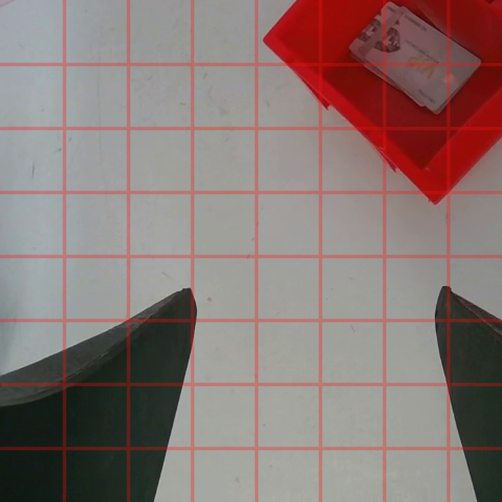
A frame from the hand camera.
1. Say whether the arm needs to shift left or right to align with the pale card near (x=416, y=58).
I'm going with right.
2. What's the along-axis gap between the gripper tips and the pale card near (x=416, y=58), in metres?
0.280 m from the fingertips.
